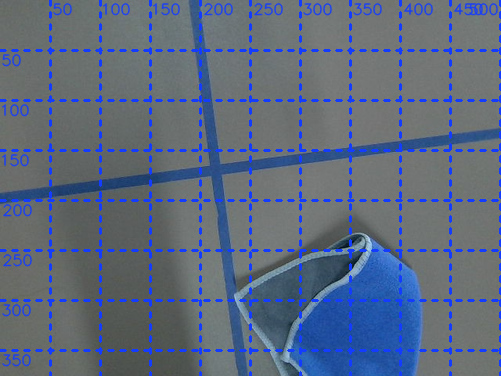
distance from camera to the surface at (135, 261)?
13.6 in
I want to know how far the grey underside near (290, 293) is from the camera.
13.7 in
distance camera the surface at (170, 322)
13.7 in
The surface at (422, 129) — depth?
14.0 in
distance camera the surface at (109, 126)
13.4 in
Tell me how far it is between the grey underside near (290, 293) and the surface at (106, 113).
9.6 in
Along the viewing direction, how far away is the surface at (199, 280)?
13.7 in
